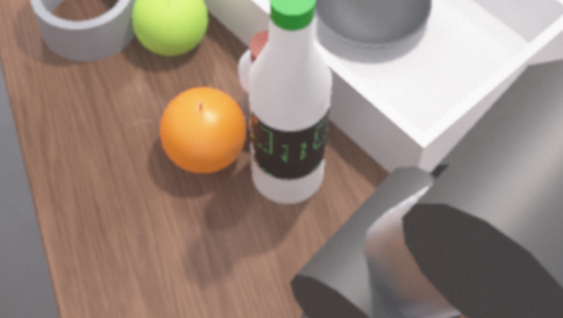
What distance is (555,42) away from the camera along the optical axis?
80.6 cm

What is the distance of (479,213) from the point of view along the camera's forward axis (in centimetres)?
37.5

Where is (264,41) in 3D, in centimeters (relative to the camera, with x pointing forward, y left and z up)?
(75.4, 1.3, 9.4)

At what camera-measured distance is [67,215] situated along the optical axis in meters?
0.786

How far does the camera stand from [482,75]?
2.808 feet

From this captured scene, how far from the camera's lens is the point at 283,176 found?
2.473ft

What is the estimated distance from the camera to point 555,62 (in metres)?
0.431

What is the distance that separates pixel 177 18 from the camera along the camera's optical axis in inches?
32.24

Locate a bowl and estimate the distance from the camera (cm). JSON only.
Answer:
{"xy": [372, 0], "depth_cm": 89.3}

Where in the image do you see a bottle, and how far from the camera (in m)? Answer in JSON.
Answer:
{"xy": [290, 99], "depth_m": 0.665}

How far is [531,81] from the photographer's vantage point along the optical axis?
0.430 metres
